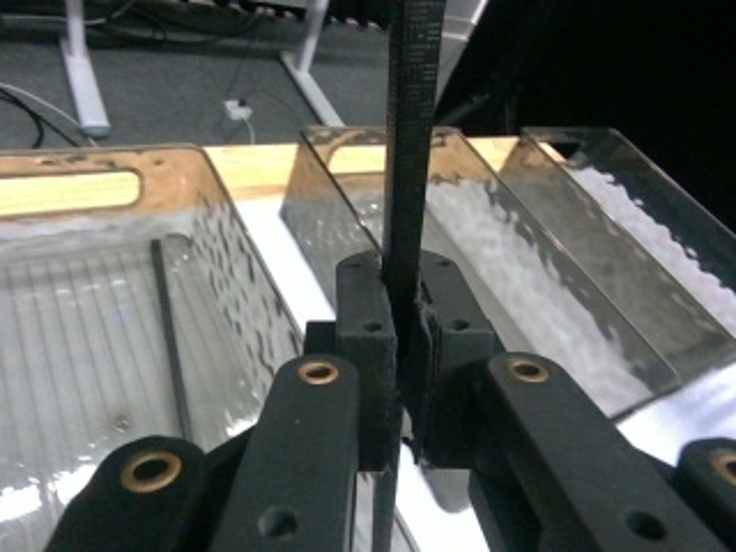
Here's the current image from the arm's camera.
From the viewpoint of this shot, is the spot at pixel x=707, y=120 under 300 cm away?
Yes
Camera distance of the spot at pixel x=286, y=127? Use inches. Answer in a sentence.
The spot at pixel x=286, y=127 sits 62.9 in from the camera.
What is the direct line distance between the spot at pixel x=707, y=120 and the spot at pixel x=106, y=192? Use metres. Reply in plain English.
Straight-line distance, the spot at pixel x=707, y=120 to the spot at pixel x=106, y=192: 1.191 m.
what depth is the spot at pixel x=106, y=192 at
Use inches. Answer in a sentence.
From the viewpoint of this photo, the spot at pixel x=106, y=192 is 11.7 in away.
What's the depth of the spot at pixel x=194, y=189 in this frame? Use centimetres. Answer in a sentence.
The distance from the camera to the spot at pixel x=194, y=189 is 31.5 cm.
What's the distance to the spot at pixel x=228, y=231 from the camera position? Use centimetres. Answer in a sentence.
The camera is separated from the spot at pixel x=228, y=231 by 28.3 cm.
